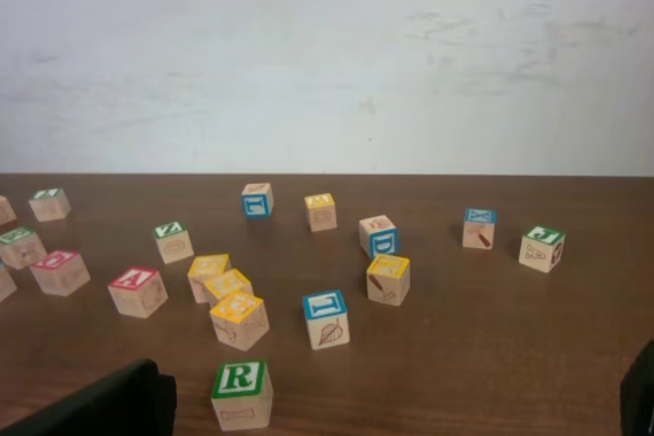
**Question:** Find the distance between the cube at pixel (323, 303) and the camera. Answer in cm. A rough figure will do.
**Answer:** About 34 centimeters.

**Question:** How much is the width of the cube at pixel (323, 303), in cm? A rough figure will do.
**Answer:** I'd put it at 3 centimeters.

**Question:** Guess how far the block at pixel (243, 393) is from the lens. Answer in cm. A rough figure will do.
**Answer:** It's 27 centimeters away.

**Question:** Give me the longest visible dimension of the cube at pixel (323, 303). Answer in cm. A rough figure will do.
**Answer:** Around 4 centimeters long.

